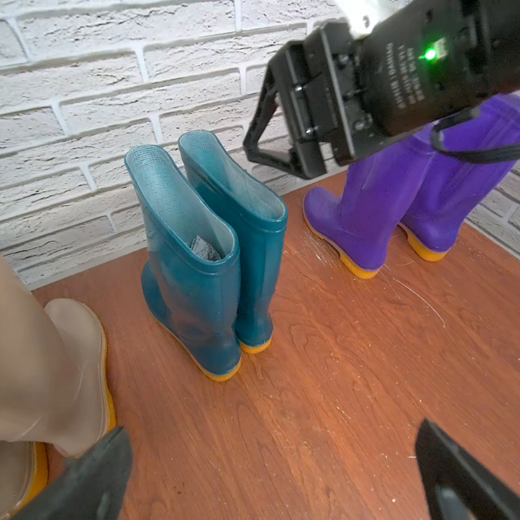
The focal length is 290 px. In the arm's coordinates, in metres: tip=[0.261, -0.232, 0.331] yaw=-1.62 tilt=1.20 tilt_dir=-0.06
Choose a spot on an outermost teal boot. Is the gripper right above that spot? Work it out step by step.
Outermost teal boot: at (191, 269)
Where the gripper would land: (272, 514)
Offset right in the picture: about -0.069 m
Offset up in the picture: about 0.135 m
Picture right, in the arm's axes = (cos(yaw), sin(yaw)) = (cos(-1.62), sin(-1.62)) = (-0.049, -0.999)
Picture up, in the arm's axes = (-sin(yaw), cos(yaw)) = (0.999, -0.049)
Move = offset right * picture right + offset up * picture up = -0.069 * (-0.049, -0.999) + 0.135 * (0.999, -0.049) = (0.138, 0.062) m
Goal = tip + move = (0.261, -0.232) + (0.138, 0.062) = (0.399, -0.170) m
Length of the move = sqrt(0.138^2 + 0.062^2) = 0.151 m
Lined up (within 0.02 m)? 0.151 >= 0.02, so no
